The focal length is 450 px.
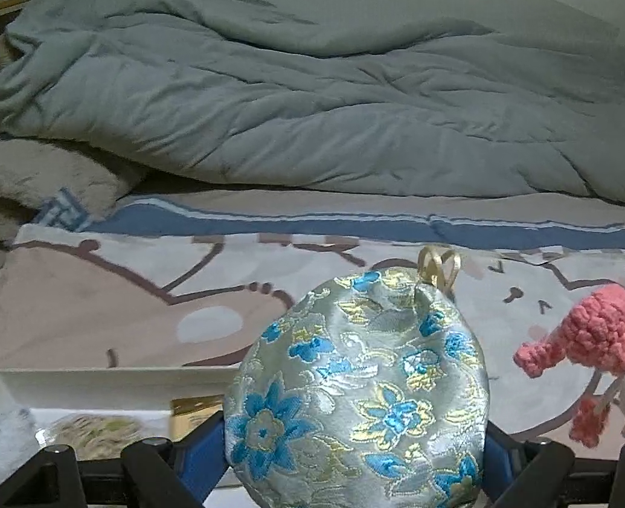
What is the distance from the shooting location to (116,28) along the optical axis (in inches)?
28.03

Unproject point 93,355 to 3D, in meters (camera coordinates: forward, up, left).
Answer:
(0.396, -0.092, 0.215)

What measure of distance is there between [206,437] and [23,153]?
595 millimetres

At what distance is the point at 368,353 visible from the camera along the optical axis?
13.2 centimetres

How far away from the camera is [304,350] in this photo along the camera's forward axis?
0.440 ft

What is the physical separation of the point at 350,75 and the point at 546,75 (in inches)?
19.39

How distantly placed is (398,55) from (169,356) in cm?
82.2

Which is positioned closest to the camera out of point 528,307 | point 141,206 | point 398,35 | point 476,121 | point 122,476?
point 122,476

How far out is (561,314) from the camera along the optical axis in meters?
0.496

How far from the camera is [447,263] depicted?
0.550 feet

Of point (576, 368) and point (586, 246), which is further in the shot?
point (586, 246)

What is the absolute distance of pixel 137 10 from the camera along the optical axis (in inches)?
29.12

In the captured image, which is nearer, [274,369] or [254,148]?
[274,369]

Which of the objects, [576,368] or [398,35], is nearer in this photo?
[576,368]

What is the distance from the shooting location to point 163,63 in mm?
664

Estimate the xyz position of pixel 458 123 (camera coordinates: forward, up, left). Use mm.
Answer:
(753, 238, -253)

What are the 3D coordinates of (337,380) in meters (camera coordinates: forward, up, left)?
(0.126, -0.036, -0.007)

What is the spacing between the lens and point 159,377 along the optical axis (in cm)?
33.8

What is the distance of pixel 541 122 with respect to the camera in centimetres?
76.6

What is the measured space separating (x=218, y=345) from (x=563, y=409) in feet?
1.141

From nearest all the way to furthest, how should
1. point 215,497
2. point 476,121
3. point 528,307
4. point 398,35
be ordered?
point 215,497, point 528,307, point 476,121, point 398,35

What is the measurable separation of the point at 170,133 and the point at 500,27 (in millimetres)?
961

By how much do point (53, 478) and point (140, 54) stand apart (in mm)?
734
